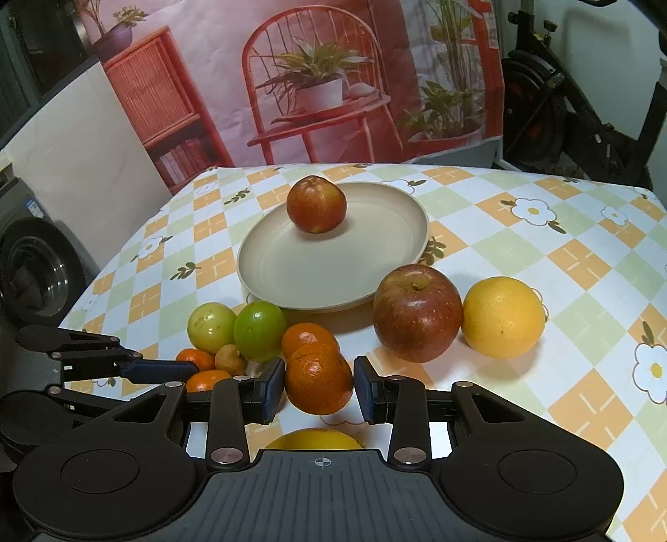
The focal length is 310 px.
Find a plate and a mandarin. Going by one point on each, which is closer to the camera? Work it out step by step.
Plate: at (267, 267), depth ~ 33.4 cm
Mandarin: at (319, 380), depth ~ 12.9 cm
Compare the depths: 12.9 < 33.4
Closer: mandarin
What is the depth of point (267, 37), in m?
0.62
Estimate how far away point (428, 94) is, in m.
0.85
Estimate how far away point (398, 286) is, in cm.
20.0
